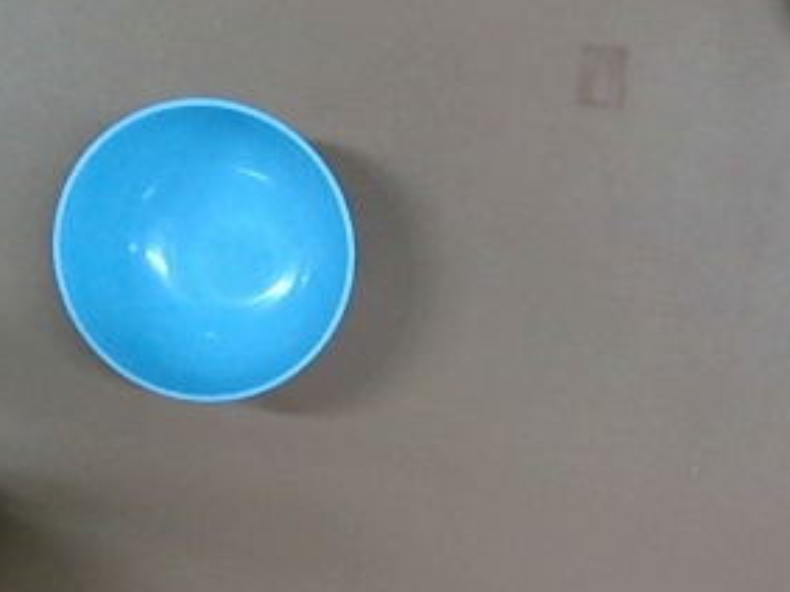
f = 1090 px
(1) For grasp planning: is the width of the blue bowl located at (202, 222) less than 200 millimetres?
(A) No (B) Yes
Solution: B
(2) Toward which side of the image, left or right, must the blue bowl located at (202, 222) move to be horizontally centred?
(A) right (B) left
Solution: A
